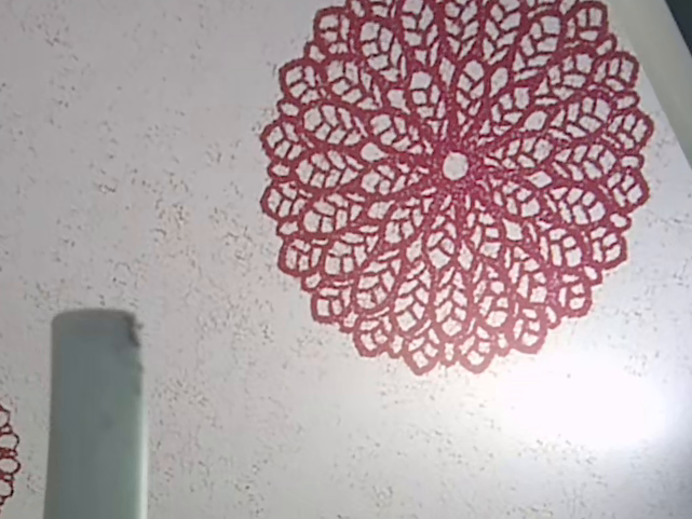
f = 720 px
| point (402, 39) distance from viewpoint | 0.773 m. |
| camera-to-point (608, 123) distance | 0.848 m. |
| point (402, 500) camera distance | 0.787 m. |
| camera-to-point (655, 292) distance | 0.874 m. |
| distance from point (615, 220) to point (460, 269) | 0.159 m. |
